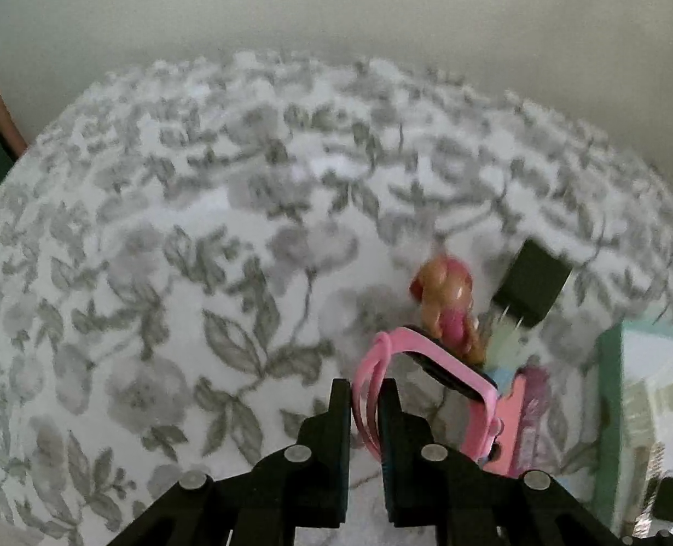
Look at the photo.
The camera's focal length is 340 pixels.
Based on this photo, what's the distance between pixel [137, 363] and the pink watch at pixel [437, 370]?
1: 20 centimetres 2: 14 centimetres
1
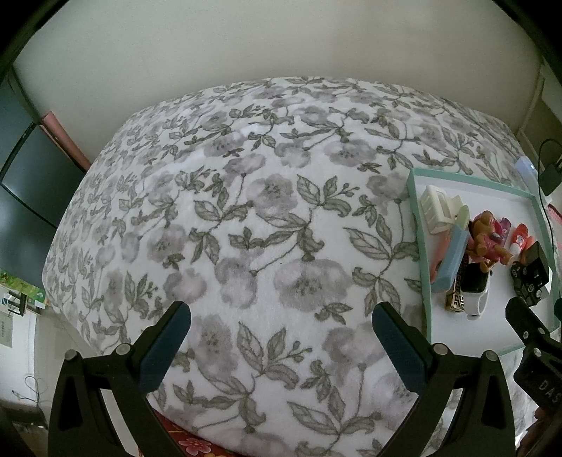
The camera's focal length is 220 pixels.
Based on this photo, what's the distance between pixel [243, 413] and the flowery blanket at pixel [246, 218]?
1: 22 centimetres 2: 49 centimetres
1
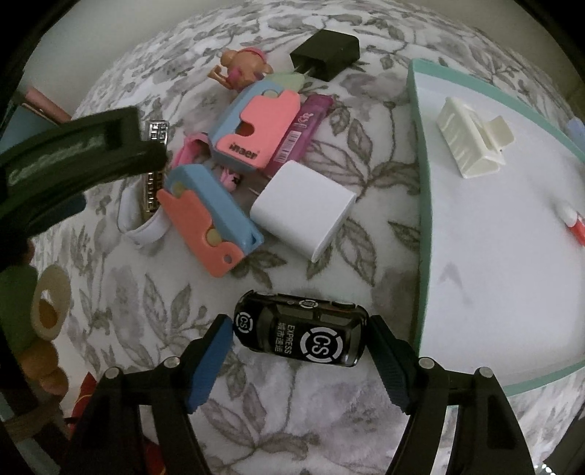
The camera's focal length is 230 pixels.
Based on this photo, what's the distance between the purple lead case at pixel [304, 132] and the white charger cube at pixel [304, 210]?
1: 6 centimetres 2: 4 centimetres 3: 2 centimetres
1
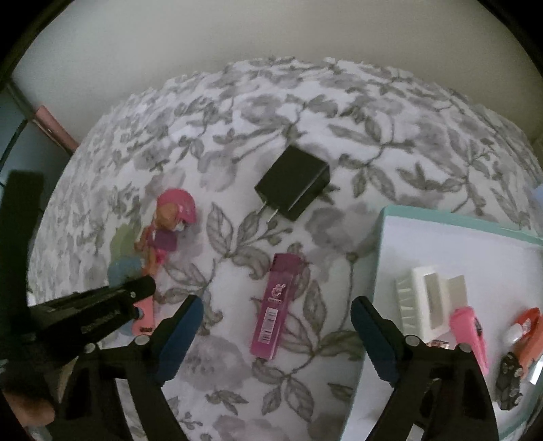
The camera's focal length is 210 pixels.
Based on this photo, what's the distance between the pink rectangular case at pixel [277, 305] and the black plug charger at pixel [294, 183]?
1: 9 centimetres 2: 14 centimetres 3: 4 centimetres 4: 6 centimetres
1
